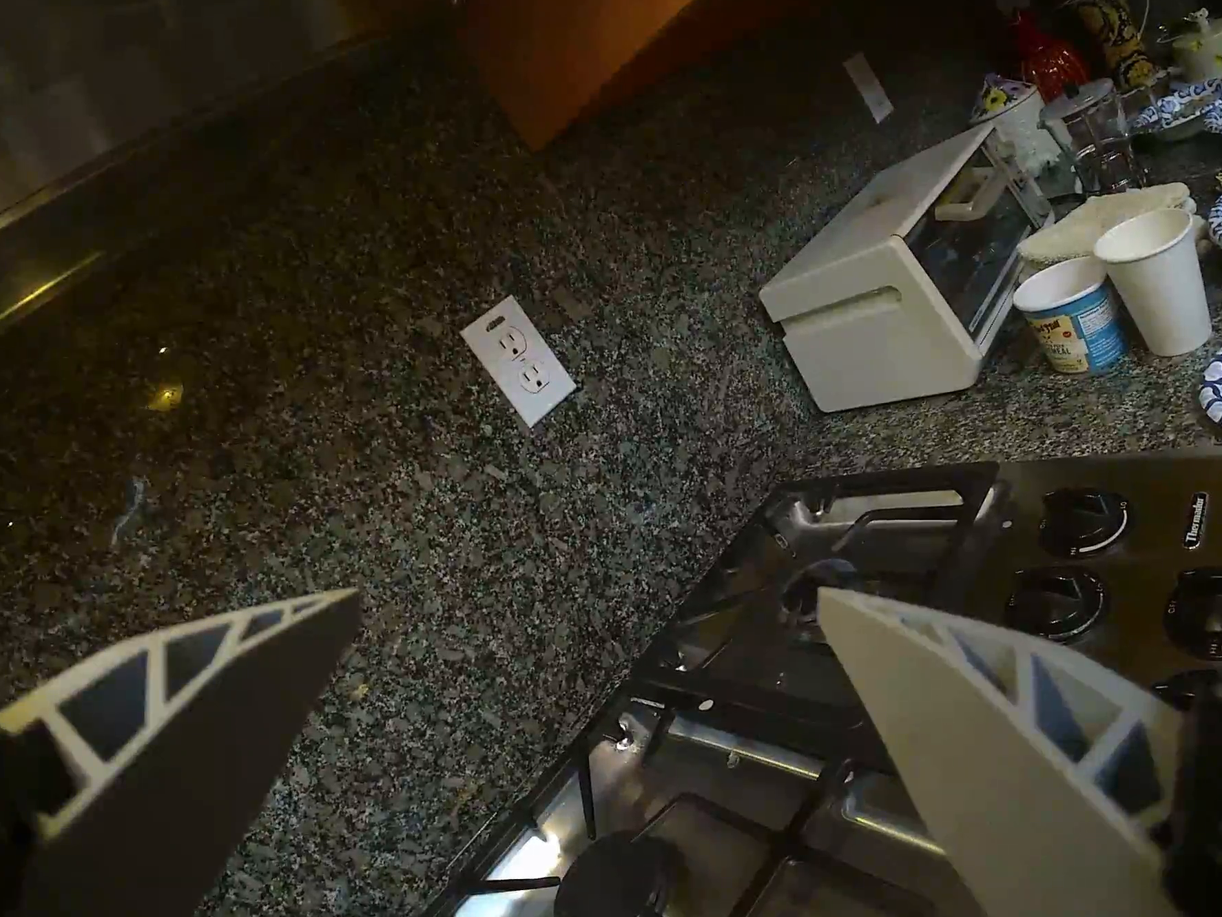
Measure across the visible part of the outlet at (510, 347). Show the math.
Actual size ≈ 11.1 cm
Edge pixels: (485, 313), (553, 406)
Size in the image = √((553 - 485)² + (406 - 313)²) = 115 px
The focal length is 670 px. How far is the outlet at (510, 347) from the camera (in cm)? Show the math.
Distance = focal length × actual size / size in the image = 670 × 11.1 / 115 = 64.7 cm
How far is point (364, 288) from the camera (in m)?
0.577
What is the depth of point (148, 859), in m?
0.063
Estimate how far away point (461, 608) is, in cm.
58.6
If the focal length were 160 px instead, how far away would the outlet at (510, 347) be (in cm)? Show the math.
Distance = focal length × actual size / size in the image = 160 × 11.1 / 115 = 15.4 cm
